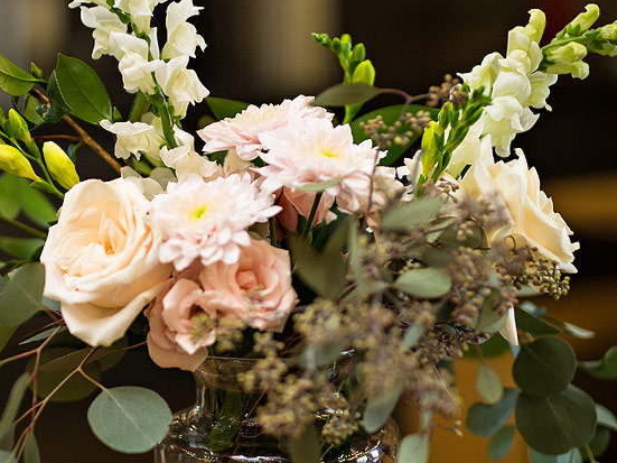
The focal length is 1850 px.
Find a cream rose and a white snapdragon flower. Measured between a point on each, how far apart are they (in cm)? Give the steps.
Cream rose: pixel (102, 259), depth ≈ 82.7 cm
White snapdragon flower: pixel (506, 92), depth ≈ 87.0 cm
Difference in the image plane ≈ 20.4 cm
Depth difference = 87.0 - 82.7 = 4.3 cm
Straight-line distance = √(difference in the image plane² + depth difference²) = √(20.4² + 4.3²) = 20.8 cm
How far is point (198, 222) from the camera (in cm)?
81.8
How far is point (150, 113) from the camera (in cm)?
90.9
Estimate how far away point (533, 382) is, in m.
0.88
